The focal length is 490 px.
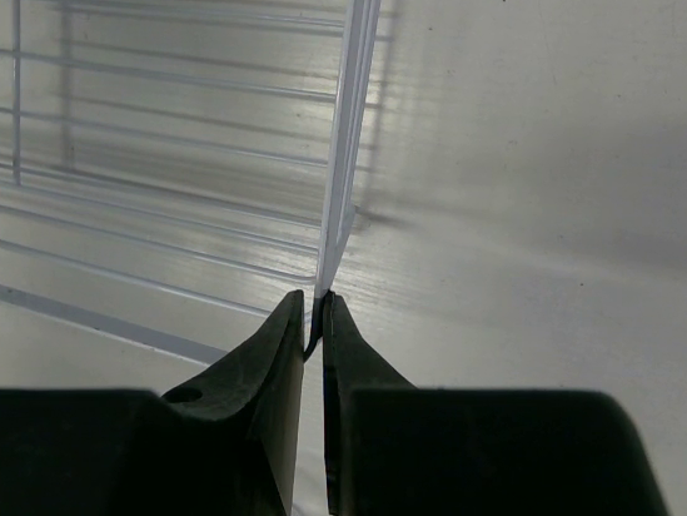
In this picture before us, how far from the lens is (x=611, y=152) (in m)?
0.21

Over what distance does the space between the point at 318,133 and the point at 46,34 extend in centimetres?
17.4

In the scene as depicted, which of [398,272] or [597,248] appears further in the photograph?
[398,272]

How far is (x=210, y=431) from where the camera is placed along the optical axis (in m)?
0.05

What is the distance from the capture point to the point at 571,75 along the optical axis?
210mm

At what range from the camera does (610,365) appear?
0.768ft

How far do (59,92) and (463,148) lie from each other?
23.3 centimetres

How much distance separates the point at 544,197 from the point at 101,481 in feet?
0.73

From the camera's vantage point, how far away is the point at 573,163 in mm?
218

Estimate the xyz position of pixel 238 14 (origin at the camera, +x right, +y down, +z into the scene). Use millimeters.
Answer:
(-53, -122, 240)

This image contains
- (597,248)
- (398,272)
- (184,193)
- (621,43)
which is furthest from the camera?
(184,193)

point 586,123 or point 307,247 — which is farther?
point 307,247

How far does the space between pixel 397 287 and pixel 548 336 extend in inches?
2.99

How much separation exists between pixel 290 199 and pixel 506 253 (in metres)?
0.11

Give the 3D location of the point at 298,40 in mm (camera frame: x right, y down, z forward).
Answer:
(-22, -106, 237)

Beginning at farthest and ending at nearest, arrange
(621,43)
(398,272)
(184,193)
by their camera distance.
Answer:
1. (184,193)
2. (398,272)
3. (621,43)

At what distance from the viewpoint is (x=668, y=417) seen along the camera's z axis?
0.762 feet

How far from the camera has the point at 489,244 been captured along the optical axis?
0.24 m

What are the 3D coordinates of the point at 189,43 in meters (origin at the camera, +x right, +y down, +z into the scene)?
(-0.081, -0.113, 0.252)

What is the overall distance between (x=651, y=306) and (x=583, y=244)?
0.133ft

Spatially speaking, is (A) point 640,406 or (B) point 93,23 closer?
(A) point 640,406

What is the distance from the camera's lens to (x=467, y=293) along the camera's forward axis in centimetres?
24.4

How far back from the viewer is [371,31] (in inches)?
8.95
